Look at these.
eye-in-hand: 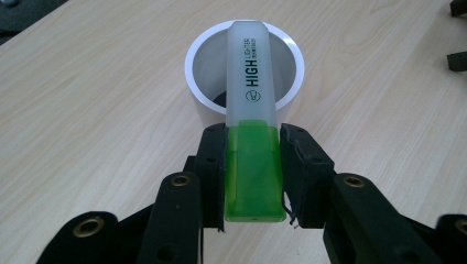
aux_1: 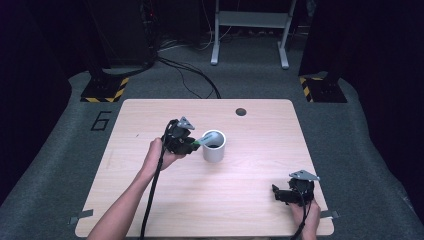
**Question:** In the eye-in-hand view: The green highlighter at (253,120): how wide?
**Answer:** The estimated width of the green highlighter at (253,120) is 19 millimetres.

